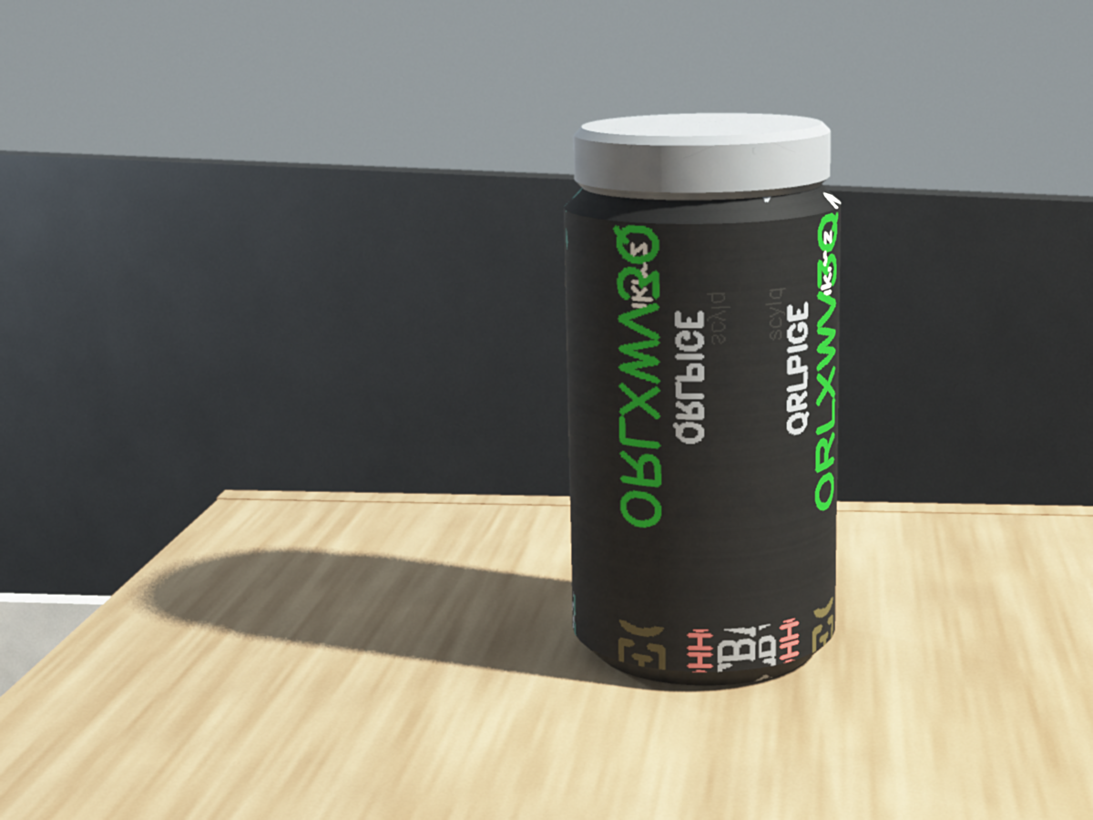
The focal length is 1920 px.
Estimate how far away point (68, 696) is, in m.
0.485
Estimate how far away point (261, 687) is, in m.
0.488
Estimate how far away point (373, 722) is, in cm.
46.4
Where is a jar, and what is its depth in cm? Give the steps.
Location: (703, 394)
Edges: (702, 114), (702, 684)
Size in pixels = 684 - 114 = 570 px
Real size ~ 14.3 cm
Distance = focal length * real size / size in pixels = 1920 * 14.3 / 570 = 48.2 cm
